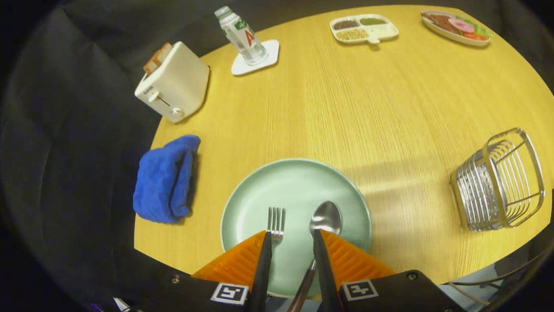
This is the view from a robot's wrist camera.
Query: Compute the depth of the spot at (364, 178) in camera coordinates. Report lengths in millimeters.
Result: 231mm.
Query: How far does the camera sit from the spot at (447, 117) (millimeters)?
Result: 207mm.
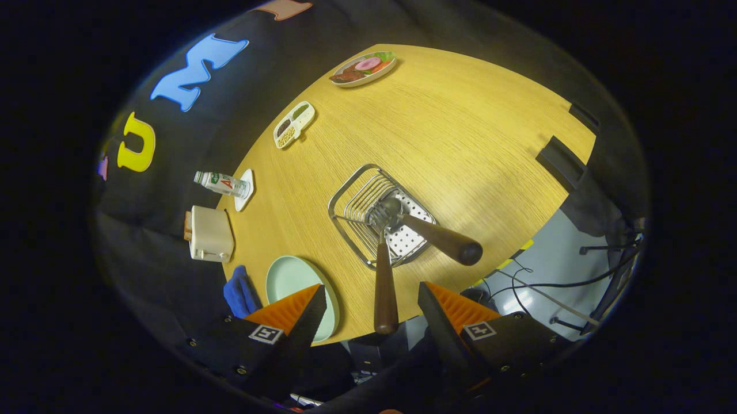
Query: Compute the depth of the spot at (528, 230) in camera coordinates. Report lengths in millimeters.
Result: 156mm.
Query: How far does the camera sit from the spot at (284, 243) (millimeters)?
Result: 357mm.
